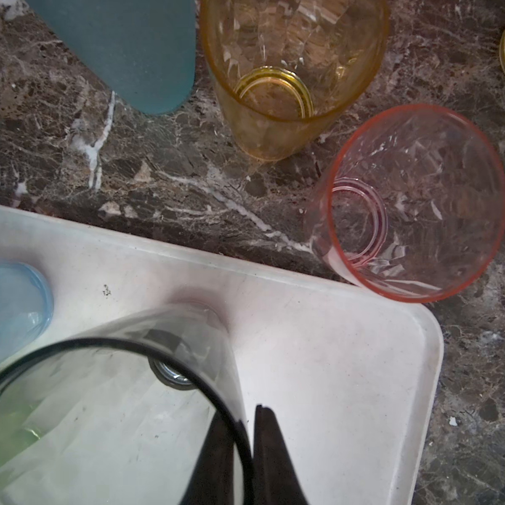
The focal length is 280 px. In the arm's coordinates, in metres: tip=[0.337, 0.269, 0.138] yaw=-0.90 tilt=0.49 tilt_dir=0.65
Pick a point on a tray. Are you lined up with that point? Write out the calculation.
Tray: pixel (338, 351)
Going straight down, the gripper lands at: (241, 421)
Gap right in the picture ~ 0.076 m
Gap up in the picture ~ -0.010 m (as if seen from straight overhead; perspective puts the point's pixel above the landing spot)
Picture right, in the arm's axes = (cos(yaw), sin(yaw)) = (cos(-0.90), sin(-0.90)) = (0.622, -0.783)
Picture up, in the arm's axes = (-sin(yaw), cos(yaw)) = (0.783, 0.622)
Move = gap right * picture right + gap up * picture up = 0.076 * (0.622, -0.783) + (-0.010) * (0.783, 0.622) = (0.039, -0.066) m
Target = tip + move = (0.337, 0.269) + (0.039, -0.066) = (0.376, 0.203) m
Length of the move = sqrt(0.039**2 + (-0.066)**2) = 0.077 m
Lined up (within 0.02 m)? 0.077 >= 0.02, so no
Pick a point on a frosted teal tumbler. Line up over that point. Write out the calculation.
Frosted teal tumbler: pixel (133, 39)
Going straight down, the gripper lands at: (241, 421)
Gap right in the picture ~ -0.049 m
Gap up in the picture ~ 0.142 m
Picture right, in the arm's axes = (cos(yaw), sin(yaw)) = (cos(-0.90), sin(-0.90)) = (0.622, -0.783)
Picture up, in the arm's axes = (-sin(yaw), cos(yaw)) = (0.783, 0.622)
Move = gap right * picture right + gap up * picture up = -0.049 * (0.622, -0.783) + 0.142 * (0.783, 0.622) = (0.081, 0.127) m
Target = tip + move = (0.337, 0.269) + (0.081, 0.127) = (0.418, 0.396) m
Length of the move = sqrt(0.081**2 + 0.127**2) = 0.151 m
Already lined up (within 0.02 m)? 0.151 >= 0.02, so no
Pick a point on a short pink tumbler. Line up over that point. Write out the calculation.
Short pink tumbler: pixel (408, 213)
Going straight down, the gripper lands at: (241, 421)
Gap right in the picture ~ 0.130 m
Gap up in the picture ~ 0.090 m
Picture right, in the arm's axes = (cos(yaw), sin(yaw)) = (cos(-0.90), sin(-0.90)) = (0.622, -0.783)
Picture up, in the arm's axes = (-sin(yaw), cos(yaw)) = (0.783, 0.622)
Move = gap right * picture right + gap up * picture up = 0.130 * (0.622, -0.783) + 0.090 * (0.783, 0.622) = (0.151, -0.046) m
Target = tip + move = (0.337, 0.269) + (0.151, -0.046) = (0.488, 0.223) m
Length of the move = sqrt(0.151**2 + (-0.046)**2) = 0.158 m
Already lined up (within 0.02 m)? 0.158 >= 0.02, so no
